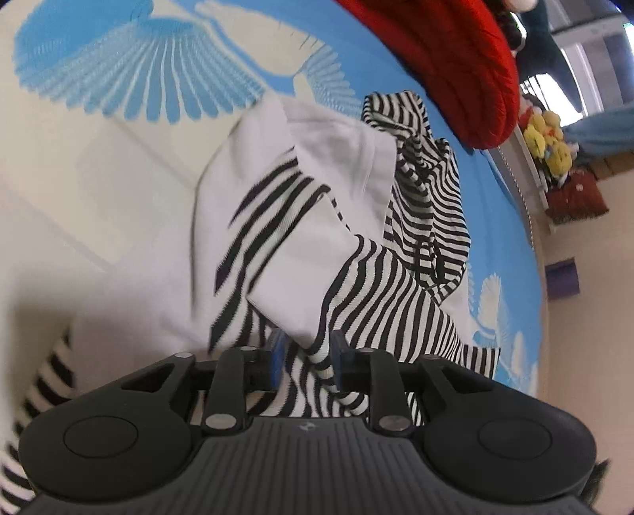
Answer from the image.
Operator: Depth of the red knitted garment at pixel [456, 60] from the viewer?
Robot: 45.1 centimeters
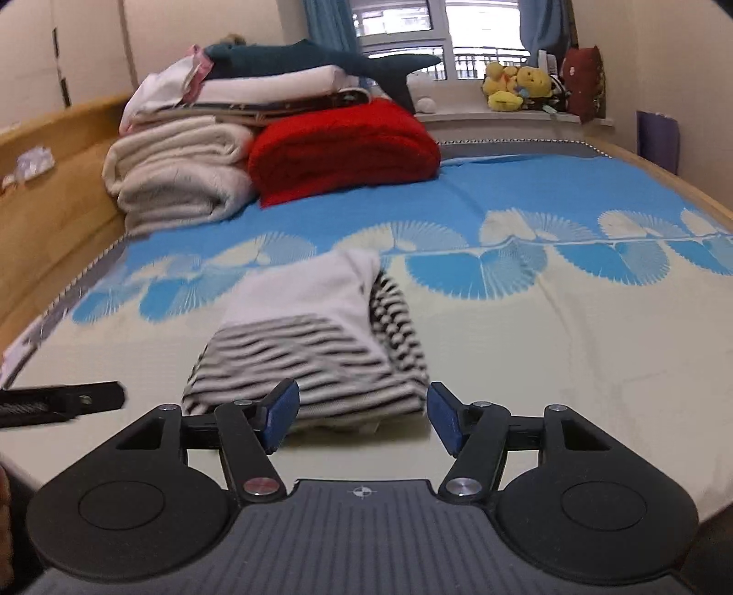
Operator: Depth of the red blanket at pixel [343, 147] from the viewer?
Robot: 91.6 centimeters
